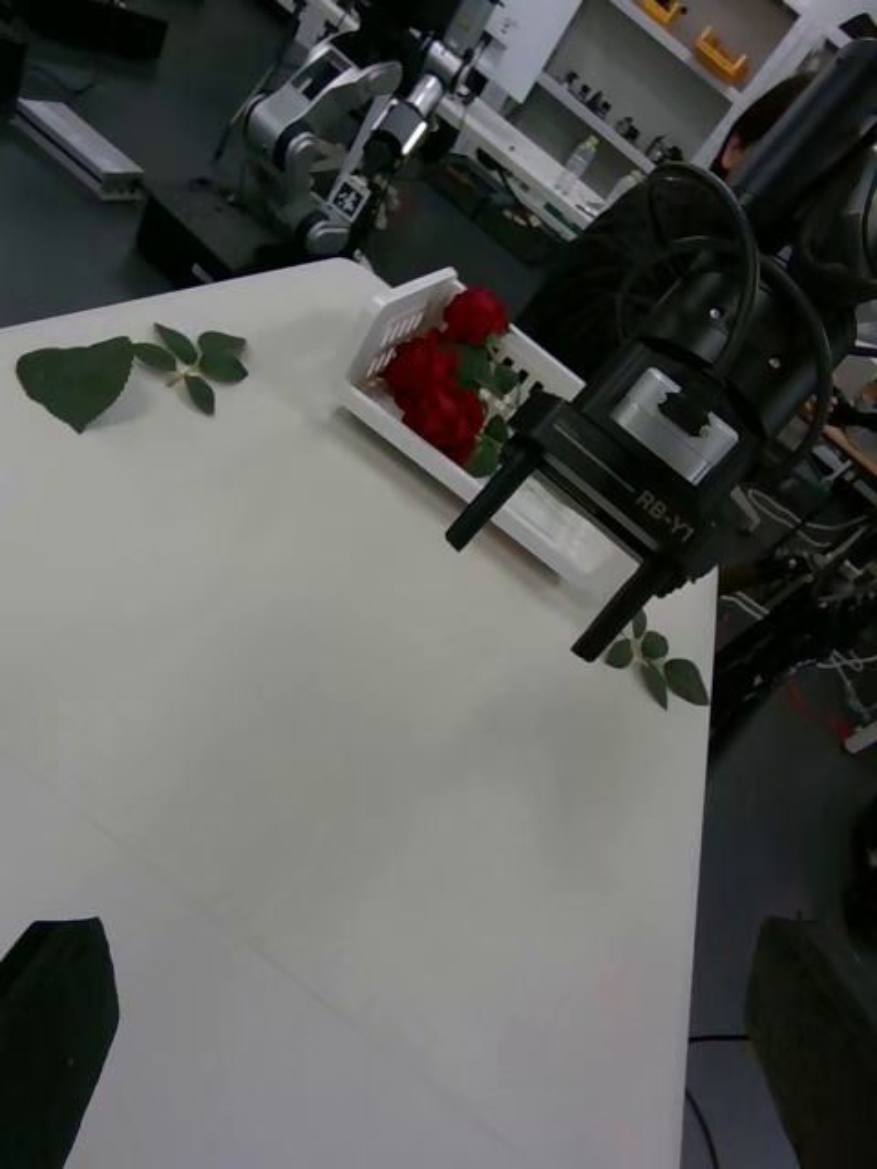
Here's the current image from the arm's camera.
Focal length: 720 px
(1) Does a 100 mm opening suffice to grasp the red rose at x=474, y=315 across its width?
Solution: Yes.
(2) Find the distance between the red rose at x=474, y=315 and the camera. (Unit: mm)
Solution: About 833 mm.
